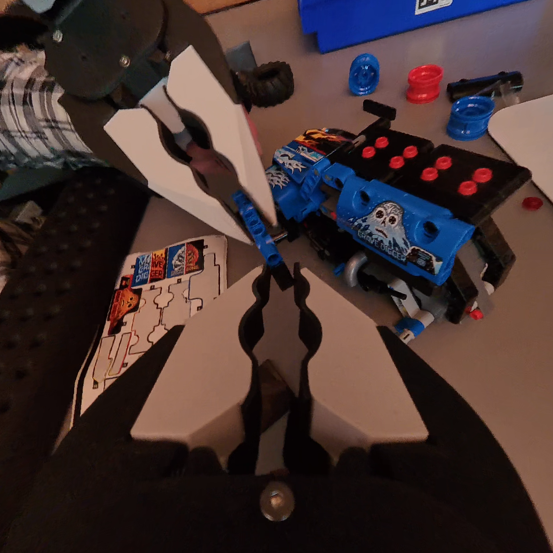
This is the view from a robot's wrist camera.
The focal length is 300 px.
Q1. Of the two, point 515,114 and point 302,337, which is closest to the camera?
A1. point 302,337

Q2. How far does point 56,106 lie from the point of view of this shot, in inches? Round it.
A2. 11

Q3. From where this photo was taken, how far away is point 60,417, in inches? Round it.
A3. 7

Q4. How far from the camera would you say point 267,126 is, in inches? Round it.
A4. 13

